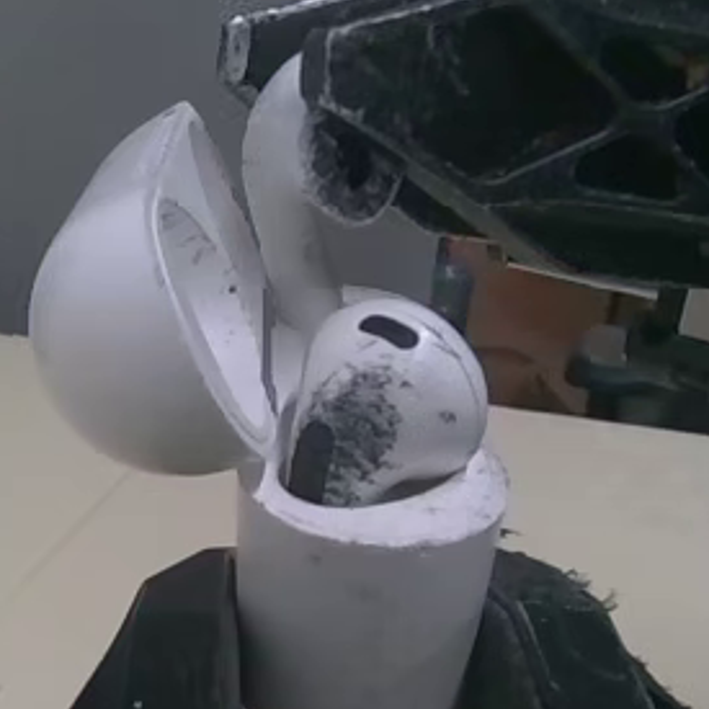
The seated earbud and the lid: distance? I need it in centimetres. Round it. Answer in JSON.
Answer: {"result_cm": 2}
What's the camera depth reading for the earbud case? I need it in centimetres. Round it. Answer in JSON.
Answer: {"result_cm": 7}
